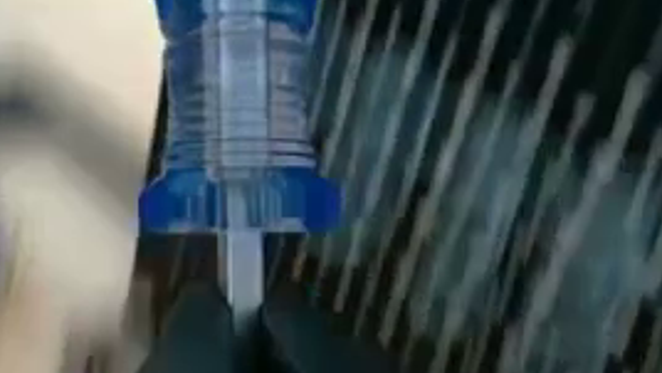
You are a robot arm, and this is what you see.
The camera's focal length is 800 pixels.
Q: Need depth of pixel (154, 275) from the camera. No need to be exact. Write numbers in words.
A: Forty-four centimetres.
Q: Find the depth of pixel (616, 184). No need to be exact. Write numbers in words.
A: Twenty-eight centimetres.
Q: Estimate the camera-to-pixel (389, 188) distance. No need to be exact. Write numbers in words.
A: Thirty-three centimetres.
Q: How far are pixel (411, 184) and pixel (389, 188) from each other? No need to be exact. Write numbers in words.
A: One centimetre.
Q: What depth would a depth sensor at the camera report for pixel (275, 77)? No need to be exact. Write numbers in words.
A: Ten centimetres.
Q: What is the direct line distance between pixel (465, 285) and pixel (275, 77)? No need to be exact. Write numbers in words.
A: Twenty-three centimetres.
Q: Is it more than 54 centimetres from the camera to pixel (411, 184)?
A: No.
